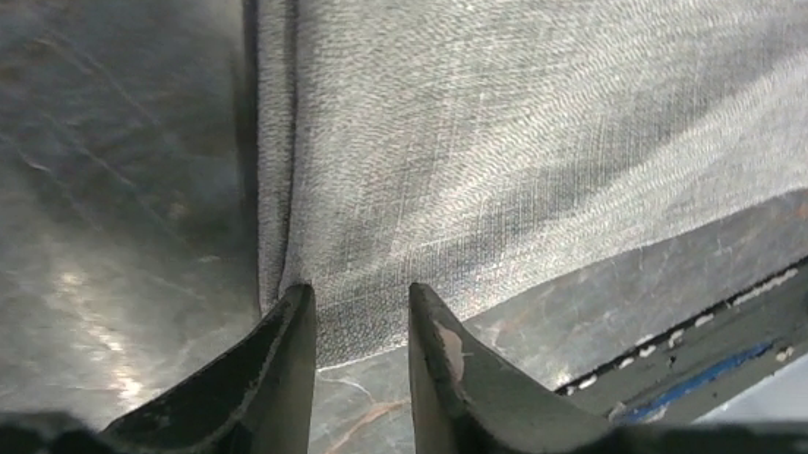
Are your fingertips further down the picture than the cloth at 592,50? Yes.
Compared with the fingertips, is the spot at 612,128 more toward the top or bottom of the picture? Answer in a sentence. The spot at 612,128 is closer to the top edge than the fingertips.
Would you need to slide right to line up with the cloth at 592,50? yes
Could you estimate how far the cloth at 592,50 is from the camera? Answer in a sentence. It's 14.4 centimeters away.
